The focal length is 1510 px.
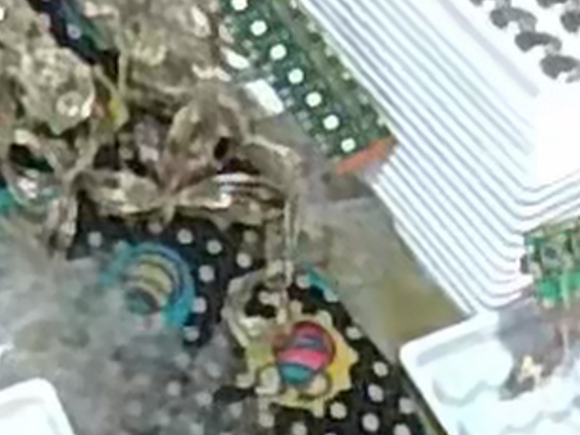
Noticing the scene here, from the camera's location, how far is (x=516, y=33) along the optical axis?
41.2cm

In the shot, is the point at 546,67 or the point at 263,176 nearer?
the point at 546,67

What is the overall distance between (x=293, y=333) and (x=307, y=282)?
0.02 metres

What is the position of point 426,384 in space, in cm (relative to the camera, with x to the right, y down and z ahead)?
(4.0, 4.9, 43.9)

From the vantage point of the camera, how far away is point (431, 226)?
46.3 centimetres

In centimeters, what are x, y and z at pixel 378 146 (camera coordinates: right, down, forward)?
(2.7, -2.2, 46.4)

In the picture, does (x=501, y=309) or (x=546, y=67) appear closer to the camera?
(x=546, y=67)

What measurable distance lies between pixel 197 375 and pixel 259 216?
2.27 inches

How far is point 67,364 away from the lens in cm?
44.6

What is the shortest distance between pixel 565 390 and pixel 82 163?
0.17 m

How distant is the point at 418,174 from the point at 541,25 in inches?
2.73

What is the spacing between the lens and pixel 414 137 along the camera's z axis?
1.495 feet

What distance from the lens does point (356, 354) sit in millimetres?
447

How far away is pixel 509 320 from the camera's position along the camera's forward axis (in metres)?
0.45

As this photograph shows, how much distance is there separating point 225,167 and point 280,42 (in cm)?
5.4

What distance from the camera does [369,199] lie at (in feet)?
1.62

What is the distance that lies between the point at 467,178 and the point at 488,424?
0.236 feet

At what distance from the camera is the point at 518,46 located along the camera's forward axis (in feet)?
1.34

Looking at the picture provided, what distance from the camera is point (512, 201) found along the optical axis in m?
0.42

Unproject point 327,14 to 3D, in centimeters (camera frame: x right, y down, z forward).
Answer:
(1.2, -6.4, 47.6)
